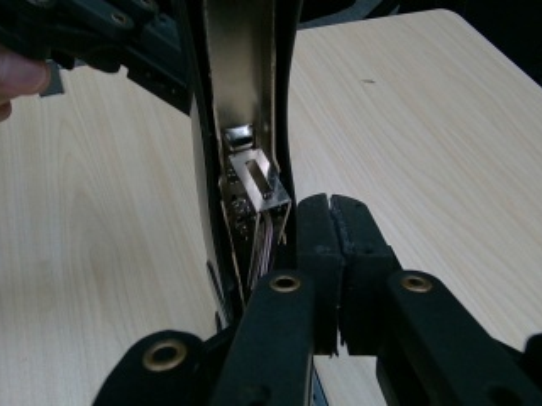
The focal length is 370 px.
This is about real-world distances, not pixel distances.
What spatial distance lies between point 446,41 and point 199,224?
0.41 m

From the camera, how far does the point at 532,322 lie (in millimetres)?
272

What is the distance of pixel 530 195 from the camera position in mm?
341

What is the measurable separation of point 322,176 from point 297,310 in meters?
0.28

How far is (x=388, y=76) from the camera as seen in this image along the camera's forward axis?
419mm

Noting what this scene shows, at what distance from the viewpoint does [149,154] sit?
33.0cm

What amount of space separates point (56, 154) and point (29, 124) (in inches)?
1.78

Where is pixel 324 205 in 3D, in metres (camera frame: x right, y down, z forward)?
(0.015, 0.001, 0.100)

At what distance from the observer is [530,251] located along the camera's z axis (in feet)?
1.00

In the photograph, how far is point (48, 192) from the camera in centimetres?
30.2

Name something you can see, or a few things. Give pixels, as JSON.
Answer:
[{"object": "metal staple channel", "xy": [254, 190]}]

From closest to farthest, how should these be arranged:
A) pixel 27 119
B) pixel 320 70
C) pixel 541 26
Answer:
pixel 27 119 < pixel 320 70 < pixel 541 26

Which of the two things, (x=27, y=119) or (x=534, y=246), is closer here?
(x=534, y=246)

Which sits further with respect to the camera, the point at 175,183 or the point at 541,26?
the point at 541,26

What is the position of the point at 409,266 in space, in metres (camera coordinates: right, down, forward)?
(0.111, 0.051, 0.290)

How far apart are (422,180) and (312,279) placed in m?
0.30

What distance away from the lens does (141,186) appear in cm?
31.1

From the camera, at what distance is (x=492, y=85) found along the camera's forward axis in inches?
16.88
